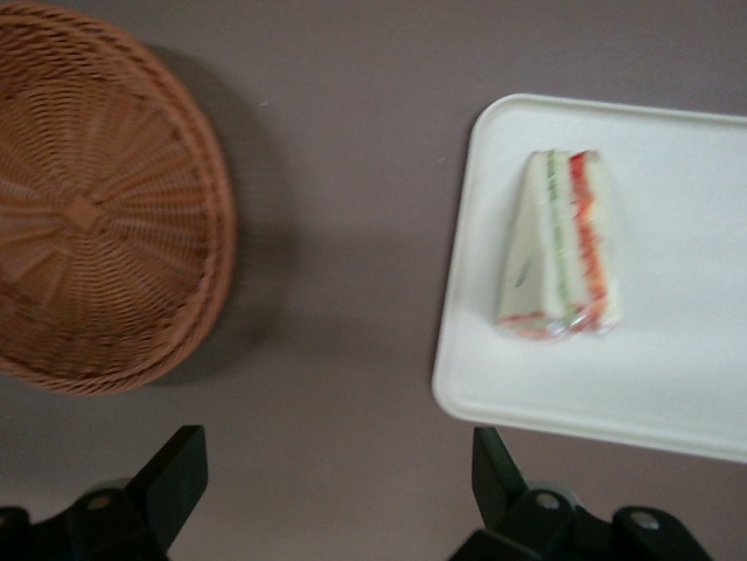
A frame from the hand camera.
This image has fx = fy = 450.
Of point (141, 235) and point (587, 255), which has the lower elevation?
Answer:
It's point (141, 235).
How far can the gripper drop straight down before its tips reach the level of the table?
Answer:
The drop is 22.6cm.
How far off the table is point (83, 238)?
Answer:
It's 1.6cm up.
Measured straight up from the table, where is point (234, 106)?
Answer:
Its height is 0.0cm.
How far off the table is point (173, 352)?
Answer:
It's 5.6cm up.
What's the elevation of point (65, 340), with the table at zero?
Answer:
Its height is 2.2cm.
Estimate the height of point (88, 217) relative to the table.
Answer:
It's 1.6cm up.
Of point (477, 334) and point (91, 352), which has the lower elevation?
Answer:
It's point (477, 334).
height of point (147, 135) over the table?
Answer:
Its height is 1.6cm.
